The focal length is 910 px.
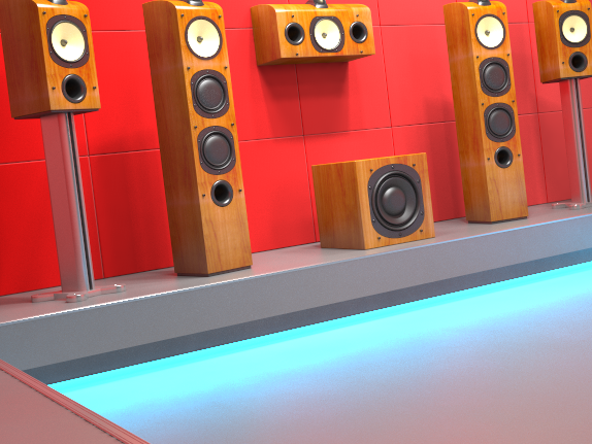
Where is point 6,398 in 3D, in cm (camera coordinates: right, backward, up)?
(-54, -177, -33)

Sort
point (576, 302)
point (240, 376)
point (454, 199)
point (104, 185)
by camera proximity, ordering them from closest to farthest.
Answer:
point (240, 376) → point (576, 302) → point (104, 185) → point (454, 199)

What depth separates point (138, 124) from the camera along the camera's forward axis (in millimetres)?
3836

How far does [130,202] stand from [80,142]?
31 cm

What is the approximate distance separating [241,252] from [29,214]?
85 cm

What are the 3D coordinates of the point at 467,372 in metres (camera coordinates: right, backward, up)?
(0.47, -2.51, -0.42)

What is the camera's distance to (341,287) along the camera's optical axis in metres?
3.39

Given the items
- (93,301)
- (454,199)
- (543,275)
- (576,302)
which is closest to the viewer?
(93,301)

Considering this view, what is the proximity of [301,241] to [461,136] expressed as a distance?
0.90m

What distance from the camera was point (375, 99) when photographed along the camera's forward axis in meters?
4.42

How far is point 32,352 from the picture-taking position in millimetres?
2849

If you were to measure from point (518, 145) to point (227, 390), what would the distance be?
210cm

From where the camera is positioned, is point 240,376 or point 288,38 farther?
point 288,38

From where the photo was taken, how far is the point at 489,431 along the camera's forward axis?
1983mm

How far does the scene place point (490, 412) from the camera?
2.12m

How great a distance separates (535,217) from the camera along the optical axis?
417 cm

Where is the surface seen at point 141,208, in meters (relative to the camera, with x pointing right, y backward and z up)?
(-0.64, -3.84, 0.06)

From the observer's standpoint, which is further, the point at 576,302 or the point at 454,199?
the point at 454,199

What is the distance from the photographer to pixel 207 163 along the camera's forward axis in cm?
339

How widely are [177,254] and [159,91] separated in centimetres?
62

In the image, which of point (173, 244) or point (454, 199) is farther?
point (454, 199)

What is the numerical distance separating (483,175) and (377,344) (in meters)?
1.39

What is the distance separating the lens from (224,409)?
8.08ft
